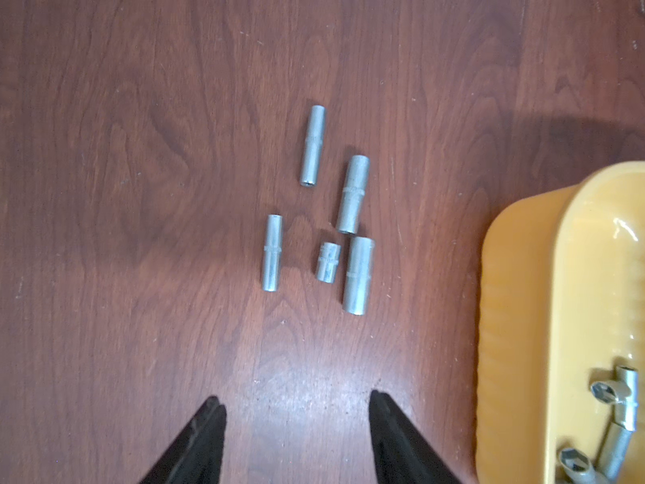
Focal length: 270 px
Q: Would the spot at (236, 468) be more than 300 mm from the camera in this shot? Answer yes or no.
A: no
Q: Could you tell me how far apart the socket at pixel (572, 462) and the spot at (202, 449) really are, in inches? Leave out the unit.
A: 11.7
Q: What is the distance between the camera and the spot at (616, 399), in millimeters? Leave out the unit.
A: 228
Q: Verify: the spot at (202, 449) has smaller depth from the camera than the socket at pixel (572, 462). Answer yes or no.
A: yes
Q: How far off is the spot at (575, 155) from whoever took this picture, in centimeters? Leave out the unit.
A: 23.4
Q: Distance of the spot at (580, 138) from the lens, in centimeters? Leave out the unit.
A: 23.5
